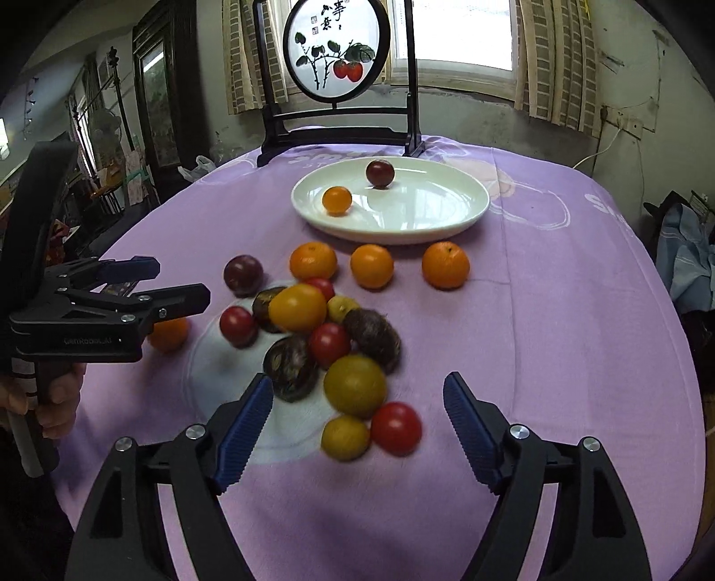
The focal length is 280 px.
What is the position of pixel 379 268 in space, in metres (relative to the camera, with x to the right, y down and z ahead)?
(0.017, -0.030, 0.230)

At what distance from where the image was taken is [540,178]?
0.39 meters

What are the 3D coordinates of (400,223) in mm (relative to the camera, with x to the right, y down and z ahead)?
(48, -94, 308)

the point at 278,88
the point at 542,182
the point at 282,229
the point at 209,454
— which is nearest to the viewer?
the point at 209,454

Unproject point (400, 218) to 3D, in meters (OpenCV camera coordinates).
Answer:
(0.049, -0.103, 0.318)

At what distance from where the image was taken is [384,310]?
228mm

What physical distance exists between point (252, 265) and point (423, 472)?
21.8cm

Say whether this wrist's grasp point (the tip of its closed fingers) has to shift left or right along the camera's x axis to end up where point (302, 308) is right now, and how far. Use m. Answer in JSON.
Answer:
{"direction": "left", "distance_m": 0.040}

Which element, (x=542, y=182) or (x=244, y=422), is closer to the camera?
(x=244, y=422)

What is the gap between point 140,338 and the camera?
3.52 inches

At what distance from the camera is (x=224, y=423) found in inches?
3.00

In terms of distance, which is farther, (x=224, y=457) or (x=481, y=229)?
(x=481, y=229)

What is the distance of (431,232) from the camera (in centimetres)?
24.2

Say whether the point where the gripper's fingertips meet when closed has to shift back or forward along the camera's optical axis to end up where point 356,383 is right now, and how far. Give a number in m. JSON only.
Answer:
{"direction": "forward", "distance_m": 0.020}

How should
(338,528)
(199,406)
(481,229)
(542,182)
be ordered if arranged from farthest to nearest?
(542,182) → (481,229) → (199,406) → (338,528)

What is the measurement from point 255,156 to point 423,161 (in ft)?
1.43

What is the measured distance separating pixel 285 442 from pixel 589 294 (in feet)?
1.01

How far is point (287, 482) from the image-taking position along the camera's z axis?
13.6cm

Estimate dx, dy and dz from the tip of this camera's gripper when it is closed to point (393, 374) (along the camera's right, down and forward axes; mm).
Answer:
(23, 12, 57)

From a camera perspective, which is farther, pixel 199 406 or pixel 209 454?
pixel 199 406

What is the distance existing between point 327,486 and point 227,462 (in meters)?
0.10

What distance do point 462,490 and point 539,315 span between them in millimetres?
162

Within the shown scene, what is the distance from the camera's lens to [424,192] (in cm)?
36.7

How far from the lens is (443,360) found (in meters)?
0.19

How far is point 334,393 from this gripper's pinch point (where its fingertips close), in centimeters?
3.3

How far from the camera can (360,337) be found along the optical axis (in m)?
0.17

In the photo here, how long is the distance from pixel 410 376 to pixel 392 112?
49.7 centimetres
